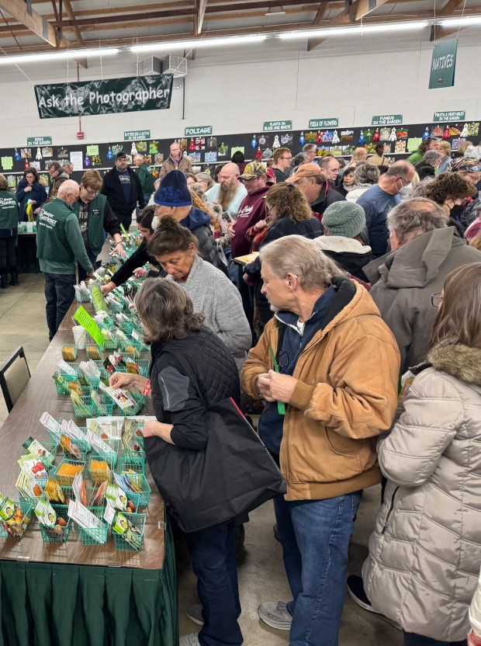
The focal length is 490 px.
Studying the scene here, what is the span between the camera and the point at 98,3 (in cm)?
969

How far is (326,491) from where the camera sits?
1721 mm

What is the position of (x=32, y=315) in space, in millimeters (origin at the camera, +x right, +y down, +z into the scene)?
(-2915, -103, 6793)

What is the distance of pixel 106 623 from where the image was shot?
175cm

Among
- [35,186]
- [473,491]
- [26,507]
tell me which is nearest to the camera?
[473,491]

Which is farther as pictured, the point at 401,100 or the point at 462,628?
the point at 401,100

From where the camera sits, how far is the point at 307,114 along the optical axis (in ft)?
37.9

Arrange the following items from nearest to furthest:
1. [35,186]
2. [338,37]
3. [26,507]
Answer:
[26,507], [35,186], [338,37]

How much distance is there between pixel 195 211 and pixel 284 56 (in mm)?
9774

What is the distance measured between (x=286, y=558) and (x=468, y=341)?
4.33 feet

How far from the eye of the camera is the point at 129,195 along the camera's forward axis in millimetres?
8328

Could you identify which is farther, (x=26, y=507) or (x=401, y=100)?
(x=401, y=100)

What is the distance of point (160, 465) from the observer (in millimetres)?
1807

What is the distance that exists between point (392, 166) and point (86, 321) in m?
2.91

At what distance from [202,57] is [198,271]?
35.7 ft

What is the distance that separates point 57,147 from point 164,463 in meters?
12.6

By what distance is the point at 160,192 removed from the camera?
129 inches

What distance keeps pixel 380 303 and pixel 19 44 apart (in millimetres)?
12210

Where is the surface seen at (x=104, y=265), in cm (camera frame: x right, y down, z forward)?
(-149, -63, 531)

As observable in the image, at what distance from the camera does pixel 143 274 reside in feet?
14.3

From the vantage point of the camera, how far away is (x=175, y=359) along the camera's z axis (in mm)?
1809

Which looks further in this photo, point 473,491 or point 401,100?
point 401,100

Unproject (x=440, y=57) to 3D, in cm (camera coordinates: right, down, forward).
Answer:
(330, -438, 802)
